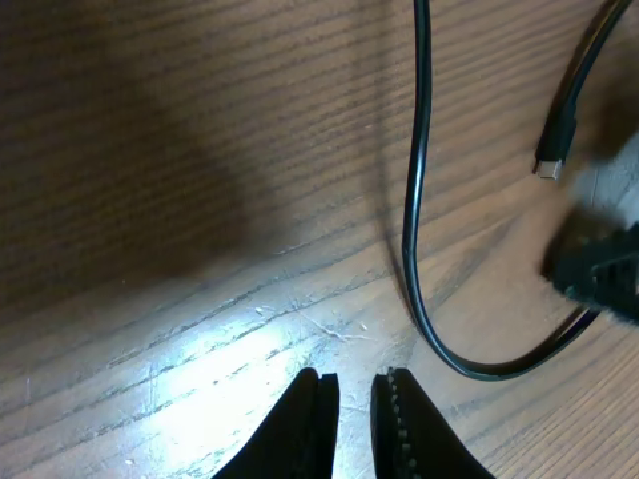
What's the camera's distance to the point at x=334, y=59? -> About 137 mm.
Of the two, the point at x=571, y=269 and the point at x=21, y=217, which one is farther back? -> The point at x=571, y=269 sits farther back.
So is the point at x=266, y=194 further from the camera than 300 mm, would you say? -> No
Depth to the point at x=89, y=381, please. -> The point at x=89, y=381 sits about 125 mm away.
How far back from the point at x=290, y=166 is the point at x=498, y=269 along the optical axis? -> Roughly 34 mm farther from the camera.
